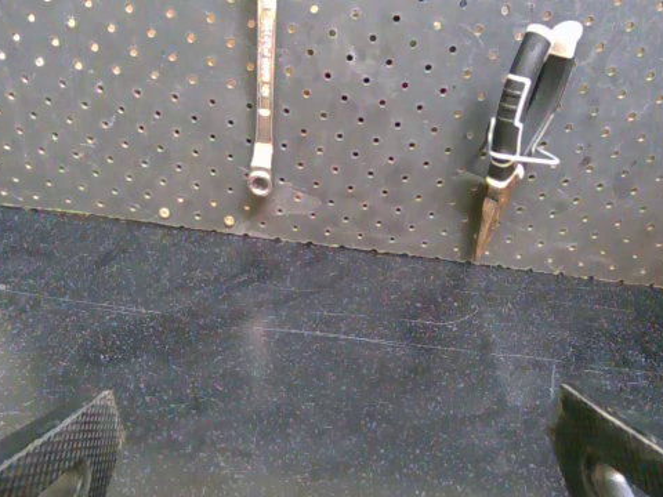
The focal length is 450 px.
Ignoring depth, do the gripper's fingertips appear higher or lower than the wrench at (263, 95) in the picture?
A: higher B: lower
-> B: lower
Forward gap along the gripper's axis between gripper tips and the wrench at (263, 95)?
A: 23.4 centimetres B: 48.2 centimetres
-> A: 23.4 centimetres
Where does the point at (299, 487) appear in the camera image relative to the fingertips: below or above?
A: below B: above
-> A: below
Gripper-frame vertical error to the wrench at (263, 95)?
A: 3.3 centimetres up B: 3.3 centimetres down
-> A: 3.3 centimetres up
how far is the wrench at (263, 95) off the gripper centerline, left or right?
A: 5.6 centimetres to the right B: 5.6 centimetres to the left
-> B: 5.6 centimetres to the left
